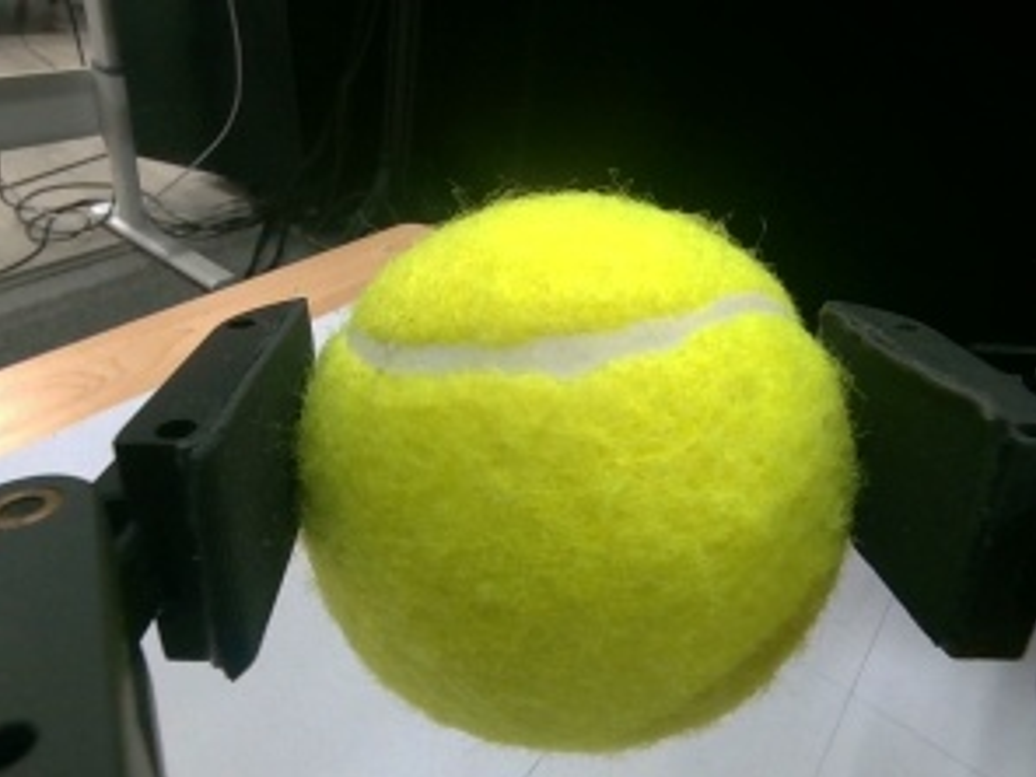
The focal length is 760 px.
Prompt: Find the true width of the ball.
Response: Approximately 5.3 centimeters.

Prompt: Depth estimate for the ball, please.
Response: Estimated at 5.7 centimeters.

